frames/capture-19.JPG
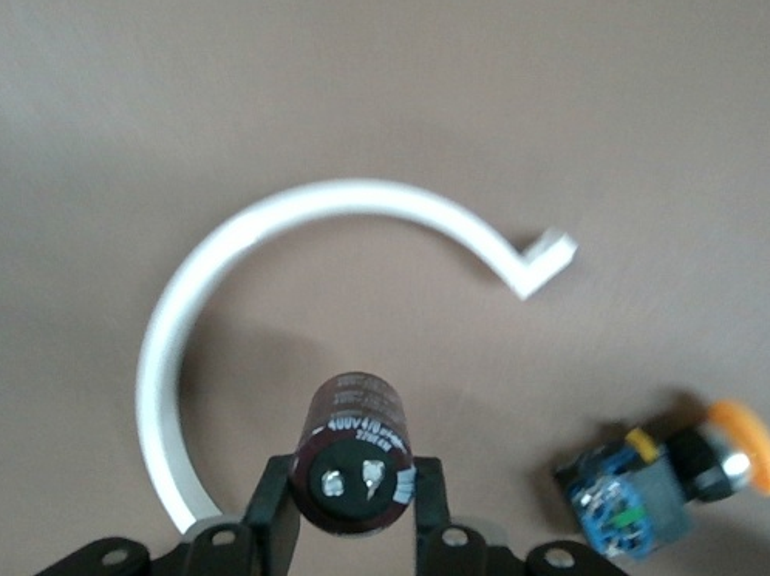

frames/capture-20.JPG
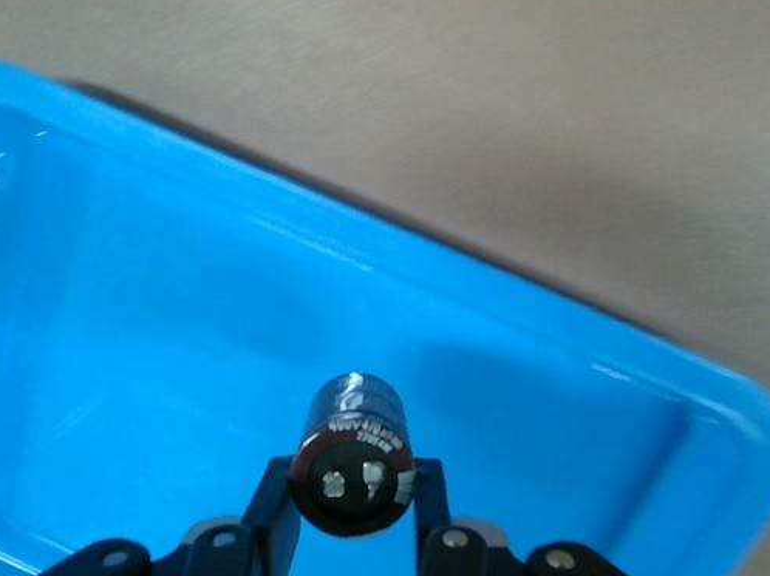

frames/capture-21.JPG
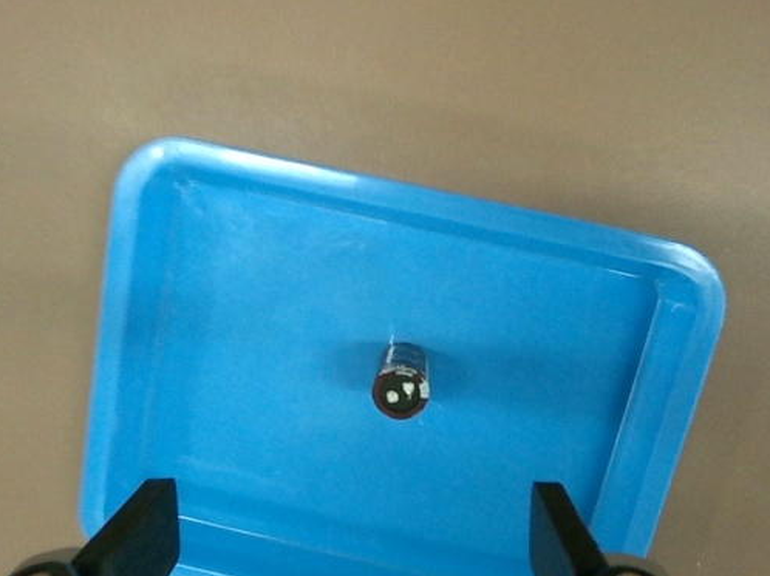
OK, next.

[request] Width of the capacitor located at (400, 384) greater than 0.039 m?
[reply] No.
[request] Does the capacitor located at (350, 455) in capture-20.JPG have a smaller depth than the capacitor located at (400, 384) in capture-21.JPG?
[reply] Yes.
